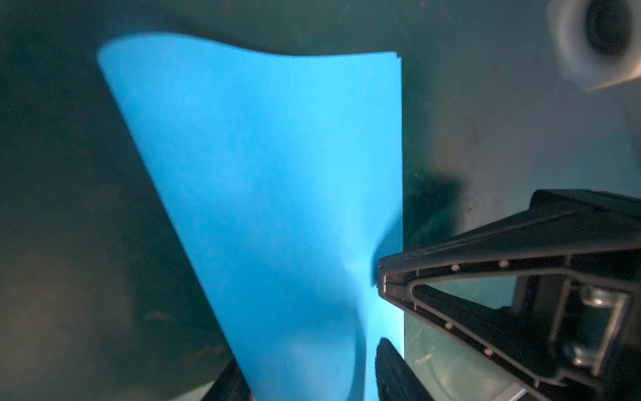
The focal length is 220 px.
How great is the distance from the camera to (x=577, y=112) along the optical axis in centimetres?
15.1

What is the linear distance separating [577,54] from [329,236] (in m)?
0.183

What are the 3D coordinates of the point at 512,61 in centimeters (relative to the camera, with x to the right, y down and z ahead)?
(9.8, -6.9, 11.2)

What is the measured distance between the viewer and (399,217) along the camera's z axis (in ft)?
0.356

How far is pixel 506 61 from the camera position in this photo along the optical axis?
0.111 m

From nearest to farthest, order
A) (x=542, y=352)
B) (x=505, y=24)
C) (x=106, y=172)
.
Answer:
(x=106, y=172) < (x=542, y=352) < (x=505, y=24)

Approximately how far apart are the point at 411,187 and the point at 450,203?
33 mm

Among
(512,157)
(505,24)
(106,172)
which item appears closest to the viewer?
(106,172)

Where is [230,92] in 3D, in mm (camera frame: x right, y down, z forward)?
(-26, -32, 66)

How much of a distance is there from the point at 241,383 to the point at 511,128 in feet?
0.565

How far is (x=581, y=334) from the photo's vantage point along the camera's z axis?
2.79 inches

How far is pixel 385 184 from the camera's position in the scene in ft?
0.327

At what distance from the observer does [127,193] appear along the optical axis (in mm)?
64

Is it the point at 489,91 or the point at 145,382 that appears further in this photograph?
the point at 489,91

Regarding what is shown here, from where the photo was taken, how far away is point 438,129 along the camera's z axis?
0.105 metres

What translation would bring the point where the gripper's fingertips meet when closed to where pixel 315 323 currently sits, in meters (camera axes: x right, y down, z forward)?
(0.000, -0.003, 0.006)

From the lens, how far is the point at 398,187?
0.103m

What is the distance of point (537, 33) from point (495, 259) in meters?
0.117

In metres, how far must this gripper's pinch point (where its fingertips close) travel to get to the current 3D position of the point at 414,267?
0.051

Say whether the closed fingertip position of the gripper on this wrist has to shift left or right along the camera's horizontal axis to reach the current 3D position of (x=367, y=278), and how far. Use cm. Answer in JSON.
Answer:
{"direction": "right", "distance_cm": 2.5}

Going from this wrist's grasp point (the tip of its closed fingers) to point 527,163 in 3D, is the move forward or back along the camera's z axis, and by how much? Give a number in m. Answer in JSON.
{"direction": "forward", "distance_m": 0.048}

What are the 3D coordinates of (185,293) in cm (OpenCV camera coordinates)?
(-4.5, 2.7, 7.8)

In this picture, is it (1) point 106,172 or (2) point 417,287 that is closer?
(1) point 106,172

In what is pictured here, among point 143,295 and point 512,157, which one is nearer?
point 143,295

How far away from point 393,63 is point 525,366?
0.381ft

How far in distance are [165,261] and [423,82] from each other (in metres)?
0.117

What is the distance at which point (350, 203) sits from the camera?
94 millimetres
